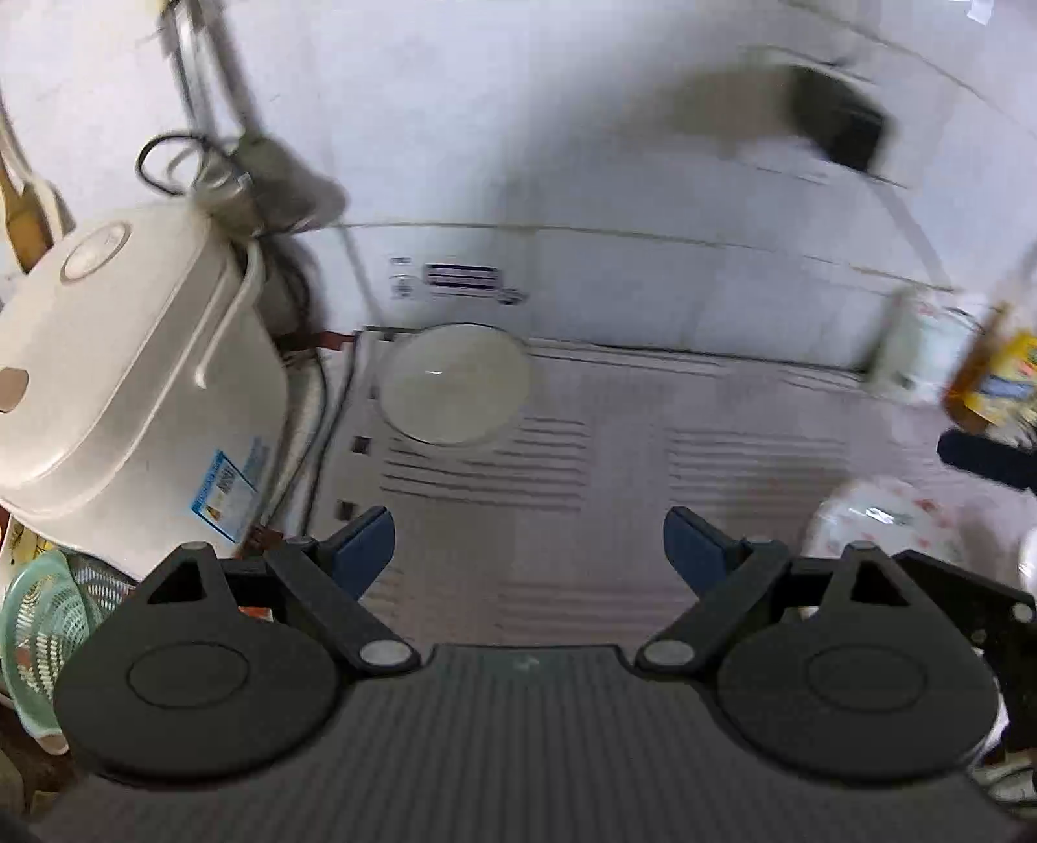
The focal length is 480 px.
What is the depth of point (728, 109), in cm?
23.8
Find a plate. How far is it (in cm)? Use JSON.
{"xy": [888, 519], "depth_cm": 30.0}
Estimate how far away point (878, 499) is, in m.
0.301
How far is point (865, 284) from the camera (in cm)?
33.3
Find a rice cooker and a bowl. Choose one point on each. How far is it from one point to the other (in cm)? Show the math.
Rice cooker: pixel (116, 364), depth: about 17.8 cm
Bowl: pixel (454, 383), depth: about 39.6 cm
Difference in the image plane: about 14.7 cm
Depth difference = 39.6 - 17.8 = 21.8 cm
Straight-line distance = sqrt(difference in the image plane^2 + depth difference^2) = sqrt(14.7^2 + 21.8^2) = 26.3 cm
